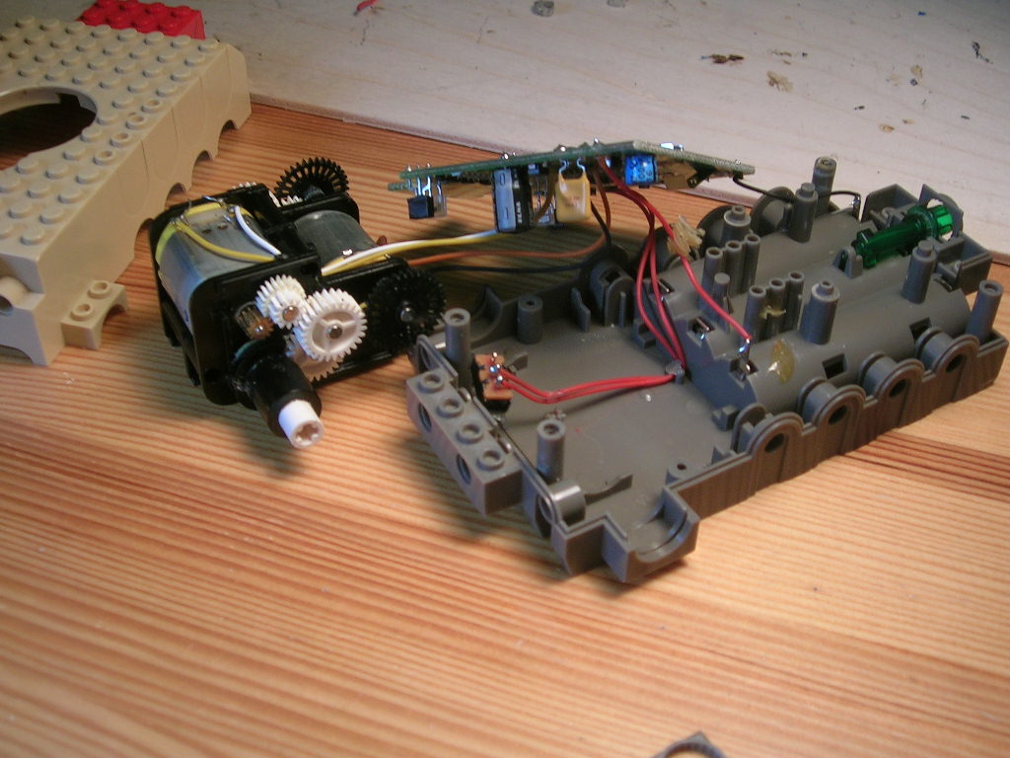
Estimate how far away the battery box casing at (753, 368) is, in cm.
27.3
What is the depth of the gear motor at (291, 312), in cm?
28.0
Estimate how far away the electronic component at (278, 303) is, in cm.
28.0
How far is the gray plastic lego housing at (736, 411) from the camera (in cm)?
27.3
